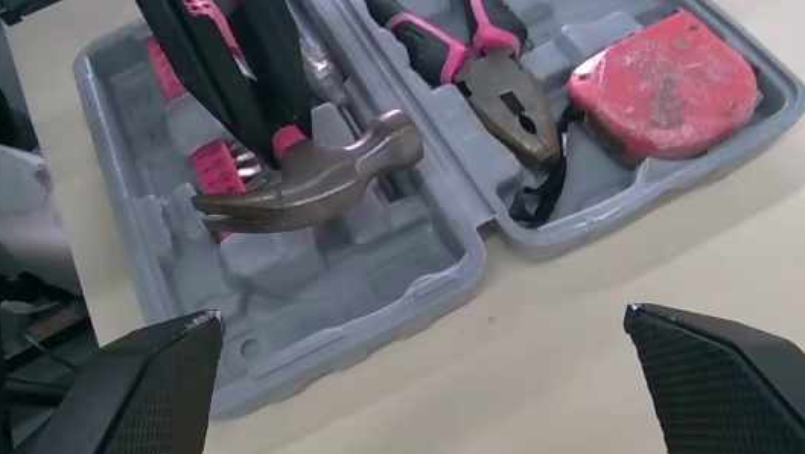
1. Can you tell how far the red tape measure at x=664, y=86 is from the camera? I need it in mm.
221
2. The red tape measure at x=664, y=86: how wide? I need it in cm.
6
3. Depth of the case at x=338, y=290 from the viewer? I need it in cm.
22
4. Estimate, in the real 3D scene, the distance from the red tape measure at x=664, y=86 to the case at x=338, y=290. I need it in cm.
14
